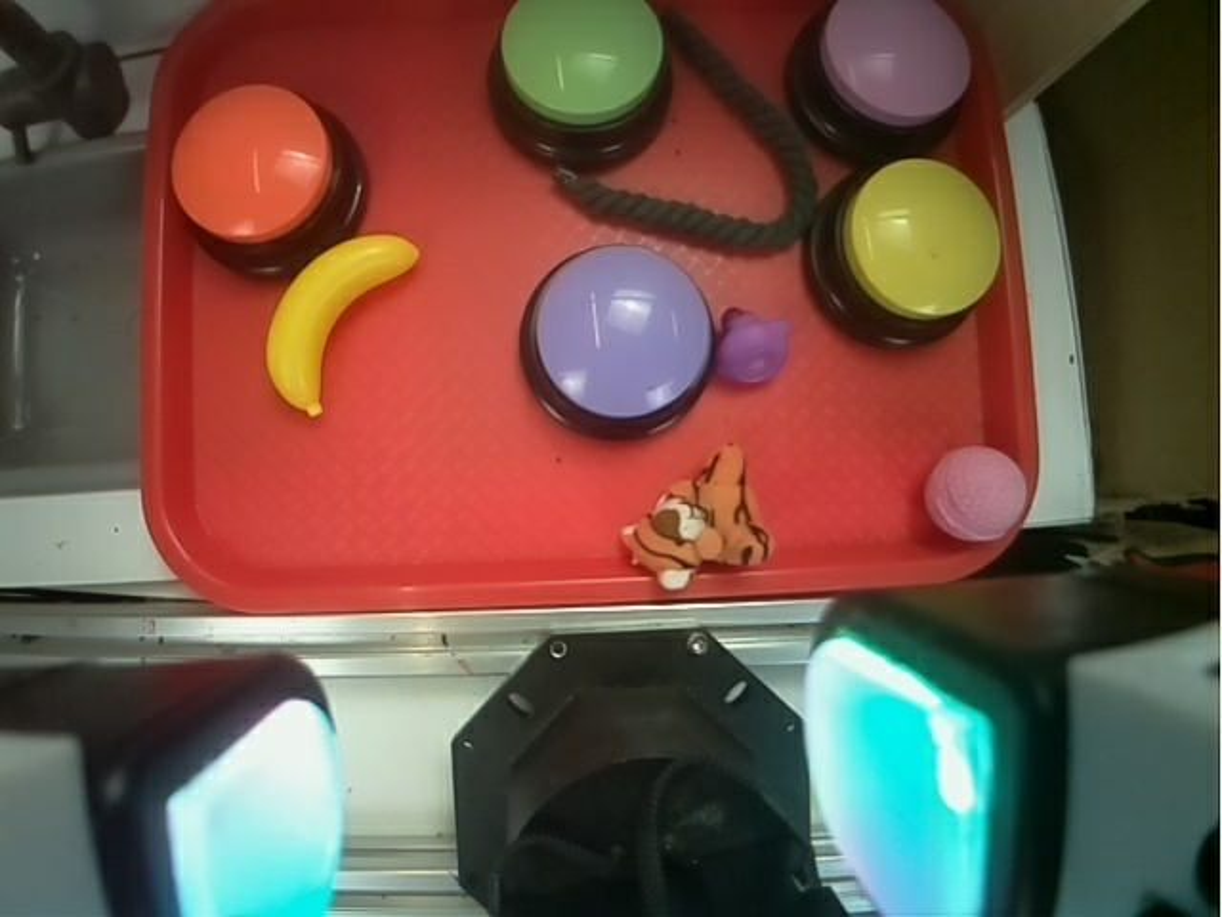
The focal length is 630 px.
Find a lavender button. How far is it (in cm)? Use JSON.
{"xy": [621, 339], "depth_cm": 25.0}
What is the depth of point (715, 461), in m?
0.260
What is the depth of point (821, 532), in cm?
28.5
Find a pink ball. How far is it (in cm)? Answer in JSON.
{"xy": [976, 495], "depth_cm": 25.8}
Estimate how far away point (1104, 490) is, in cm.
29.4
